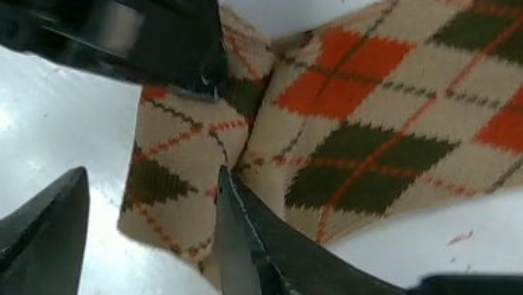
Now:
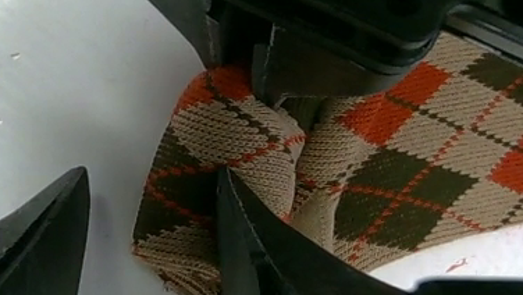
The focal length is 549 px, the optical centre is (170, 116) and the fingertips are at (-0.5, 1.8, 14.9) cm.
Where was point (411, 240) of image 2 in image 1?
[379, 205]
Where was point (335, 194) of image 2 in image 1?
[282, 166]
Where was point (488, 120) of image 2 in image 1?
[466, 84]
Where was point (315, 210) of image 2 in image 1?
[264, 182]
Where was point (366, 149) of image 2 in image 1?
[326, 126]
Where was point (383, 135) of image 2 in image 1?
[343, 112]
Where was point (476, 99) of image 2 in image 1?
[447, 65]
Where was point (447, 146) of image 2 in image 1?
[418, 115]
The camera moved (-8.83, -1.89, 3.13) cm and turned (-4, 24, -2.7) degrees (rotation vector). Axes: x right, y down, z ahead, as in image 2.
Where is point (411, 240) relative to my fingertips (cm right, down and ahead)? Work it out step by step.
Same point in image 1: (379, 205)
Lens distortion: small
Without the rotation = (379, 205) rotated by (4, -24, 2.7) degrees = (136, 165)
Disparity in x = 136 - 411 = -275 px
Pixels from centre = 136 - 170 = -34 px
Depth = (focal length × move right - pixels from centre × move ahead) / disparity = (549 × (-8.83) - (-34) × 3.13) / (-275) = (-4847.67 - (-106.42)) / (-275) = -4741.25 / (-275) = 17.2 cm
Right of the camera = (x - centre x) × depth / focal length = (411 - 170) × 17.2 / 549 = 7.6 cm
Down from the camera = (y - centre y) × depth / focal length = (240 - 116) × 17.2 / 549 = 3.9 cm
Offset = (right, down, depth) - fingertips = (7.6, 3.9, 17.2) - (-0.5, 1.8, 14.9) = (8.1, 2.1, 2.3) cm
Between the fingers? no
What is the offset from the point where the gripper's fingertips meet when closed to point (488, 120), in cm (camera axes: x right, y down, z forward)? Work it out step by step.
Same point in image 1: (466, 84)
Lens distortion: small
Without the rotation = (466, 84) rotated by (4, -24, 2.7) degrees = (214, 58)
Disparity in x = 214 - 488 = -274 px
Pixels from centre = 214 - 170 = 44 px
Depth = (focal length × move right - pixels from centre × move ahead) / disparity = (549 × (-8.83) - 44 × 3.13) / (-274) = (-4847.67 - 137.72) / (-274) = -4985.39 / (-274) = 18.2 cm
Right of the camera ≈ 10.7 cm
Down from the camera ≈ 0.1 cm
Offset = (right, down, depth) - fingertips = (10.7, 0.1, 18.2) - (-0.5, 1.8, 14.9) = (11.2, -1.7, 3.3) cm
Between the fingers? no
